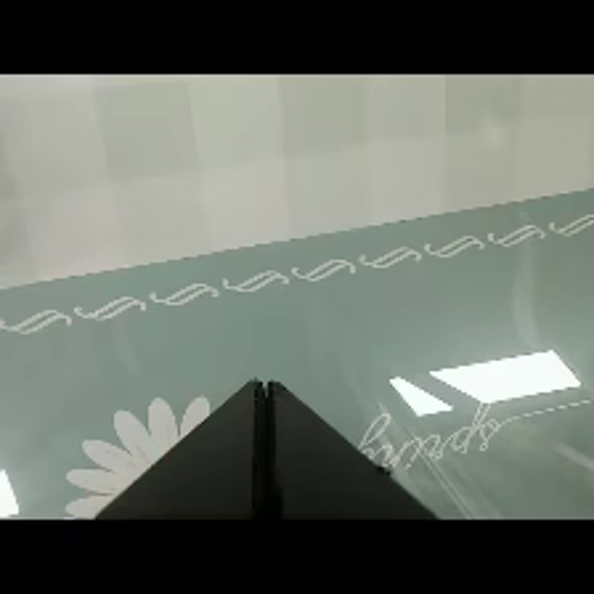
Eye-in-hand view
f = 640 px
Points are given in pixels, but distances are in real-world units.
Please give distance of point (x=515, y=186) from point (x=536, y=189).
12 mm
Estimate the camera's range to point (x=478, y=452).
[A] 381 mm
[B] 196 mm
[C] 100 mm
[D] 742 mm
[A]
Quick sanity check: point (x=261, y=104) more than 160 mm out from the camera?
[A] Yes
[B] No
[A]
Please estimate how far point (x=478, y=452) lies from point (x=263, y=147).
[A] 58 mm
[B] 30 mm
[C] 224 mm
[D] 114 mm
[C]
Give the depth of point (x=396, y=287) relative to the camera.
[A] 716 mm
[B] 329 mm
[B]
